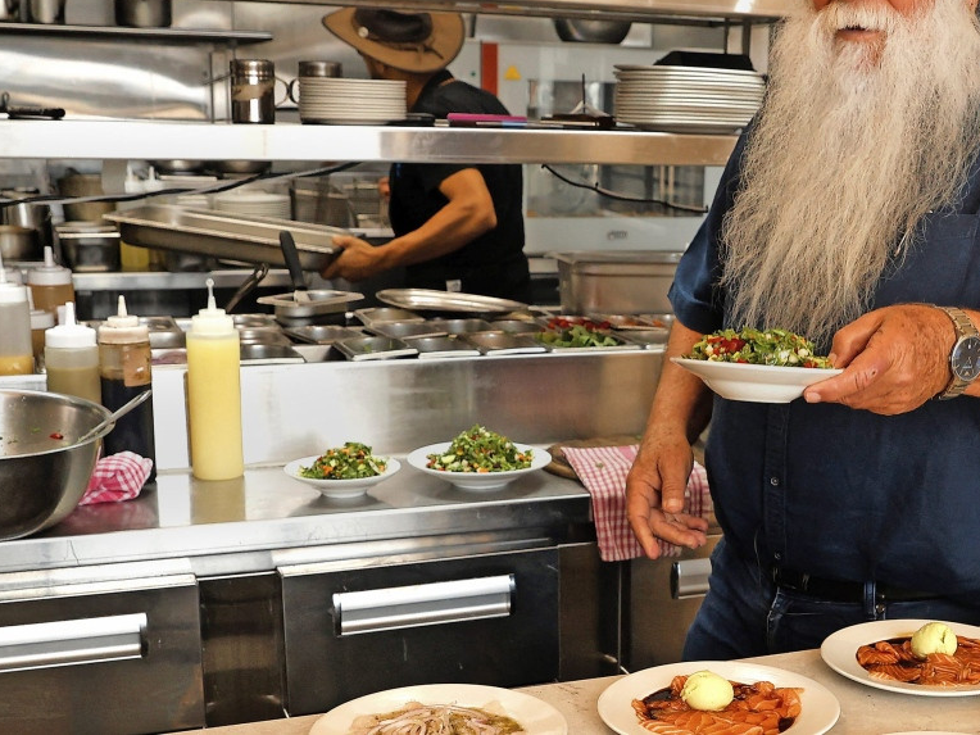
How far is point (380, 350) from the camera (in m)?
3.209
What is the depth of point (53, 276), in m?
3.195
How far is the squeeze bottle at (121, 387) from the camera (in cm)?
271.9
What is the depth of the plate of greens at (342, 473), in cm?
272.3
